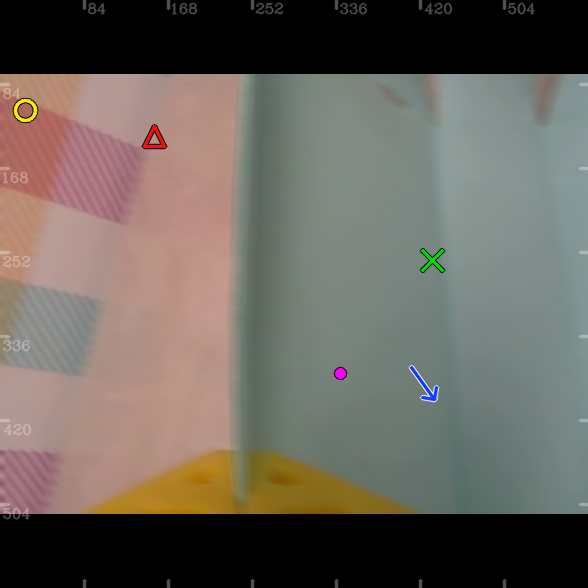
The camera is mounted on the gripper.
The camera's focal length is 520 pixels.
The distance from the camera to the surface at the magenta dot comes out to 146 mm.
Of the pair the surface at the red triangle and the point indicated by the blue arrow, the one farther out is the surface at the red triangle.
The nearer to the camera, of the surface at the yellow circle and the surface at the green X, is the surface at the green X.
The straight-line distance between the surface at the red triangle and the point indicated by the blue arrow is 452 mm.
